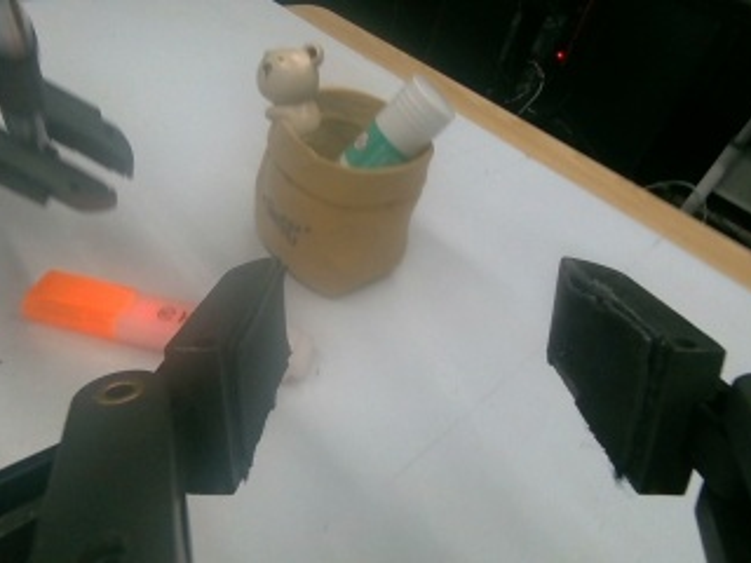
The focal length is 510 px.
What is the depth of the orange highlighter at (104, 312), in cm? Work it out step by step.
Physical size ~ 2.5 cm
Edges: (97, 339), (113, 282)
Size in pixels = sqrt((113 - 97)**2 + (339 - 282)**2) = 59 px
Distance from the camera = focal length * physical size / size in pixels = 510 * 2.5 / 59 = 21.6 cm
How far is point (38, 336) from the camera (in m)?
0.211
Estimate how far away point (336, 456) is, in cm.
19.9
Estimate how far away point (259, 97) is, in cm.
40.3
